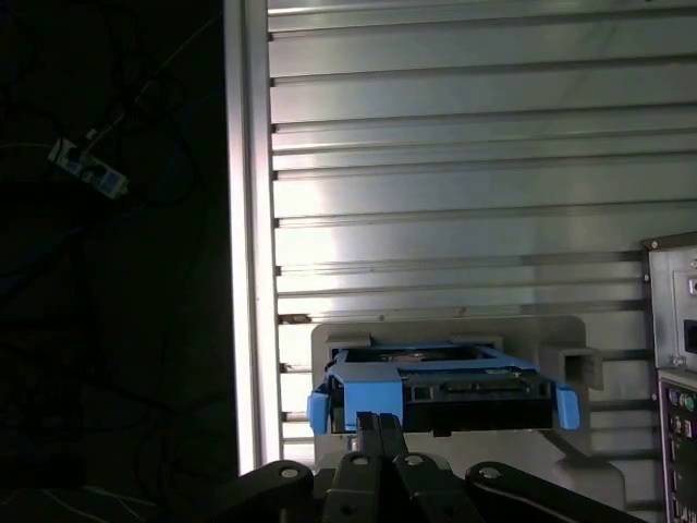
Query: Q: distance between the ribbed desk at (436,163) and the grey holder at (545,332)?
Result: about 6.4 inches
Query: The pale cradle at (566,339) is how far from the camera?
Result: about 13.4 inches
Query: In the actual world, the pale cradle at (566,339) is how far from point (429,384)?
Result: about 7.8 inches
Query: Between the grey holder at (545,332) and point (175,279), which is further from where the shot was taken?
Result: point (175,279)
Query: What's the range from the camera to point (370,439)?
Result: about 5.3 inches
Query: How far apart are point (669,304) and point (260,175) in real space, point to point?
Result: about 13.3 inches
